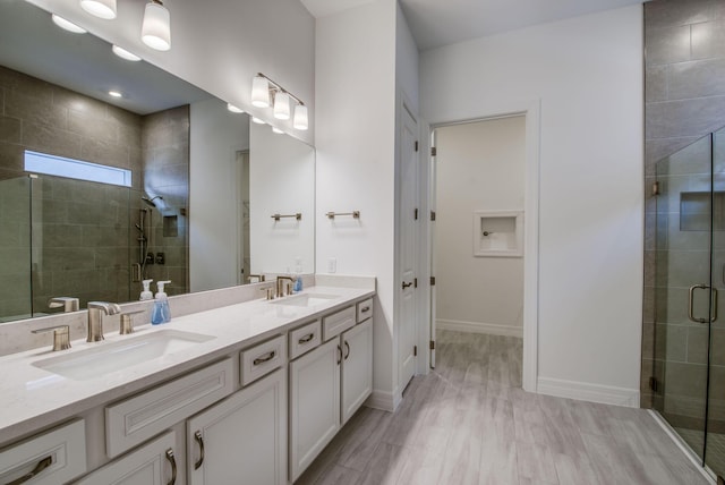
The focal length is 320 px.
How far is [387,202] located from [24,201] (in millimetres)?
1847

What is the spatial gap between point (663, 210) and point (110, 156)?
339cm

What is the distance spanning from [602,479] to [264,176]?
263cm

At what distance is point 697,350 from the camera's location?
2025 mm

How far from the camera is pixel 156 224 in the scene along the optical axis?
1.49 meters

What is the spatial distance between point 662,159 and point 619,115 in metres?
0.45

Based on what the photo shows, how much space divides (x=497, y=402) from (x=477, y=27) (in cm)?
310

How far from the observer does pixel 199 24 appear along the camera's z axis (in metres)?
1.64

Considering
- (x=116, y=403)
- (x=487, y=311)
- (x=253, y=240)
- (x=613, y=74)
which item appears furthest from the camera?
(x=487, y=311)

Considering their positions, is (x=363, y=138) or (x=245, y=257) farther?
(x=363, y=138)

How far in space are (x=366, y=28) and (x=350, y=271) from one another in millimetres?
1844

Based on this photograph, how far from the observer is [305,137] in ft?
8.27

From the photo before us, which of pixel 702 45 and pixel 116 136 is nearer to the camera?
pixel 116 136

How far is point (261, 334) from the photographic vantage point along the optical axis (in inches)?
50.3

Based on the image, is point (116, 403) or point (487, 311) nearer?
point (116, 403)

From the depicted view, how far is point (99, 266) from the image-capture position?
1267 mm

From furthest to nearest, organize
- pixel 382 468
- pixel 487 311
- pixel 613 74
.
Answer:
pixel 487 311 → pixel 613 74 → pixel 382 468

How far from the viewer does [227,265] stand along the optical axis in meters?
1.87

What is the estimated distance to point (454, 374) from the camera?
3027mm

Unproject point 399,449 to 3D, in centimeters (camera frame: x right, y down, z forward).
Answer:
(22, 124, 192)

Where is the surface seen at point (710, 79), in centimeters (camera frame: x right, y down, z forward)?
(247, -115, 227)

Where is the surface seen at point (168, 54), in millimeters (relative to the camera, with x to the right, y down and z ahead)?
(-901, -870, 1483)

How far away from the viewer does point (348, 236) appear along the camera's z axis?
2.49m
